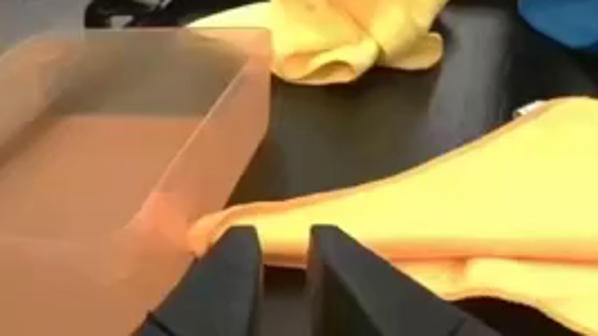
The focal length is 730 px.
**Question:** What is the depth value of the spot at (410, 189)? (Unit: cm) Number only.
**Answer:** 39.0

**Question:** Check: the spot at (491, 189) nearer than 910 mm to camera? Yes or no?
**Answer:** yes

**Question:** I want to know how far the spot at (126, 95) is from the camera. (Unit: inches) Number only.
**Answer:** 20.5

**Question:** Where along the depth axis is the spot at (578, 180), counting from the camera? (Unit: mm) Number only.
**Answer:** 395

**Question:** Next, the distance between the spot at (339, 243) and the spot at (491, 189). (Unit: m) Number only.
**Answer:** 0.301

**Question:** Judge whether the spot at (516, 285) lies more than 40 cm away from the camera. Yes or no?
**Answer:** no

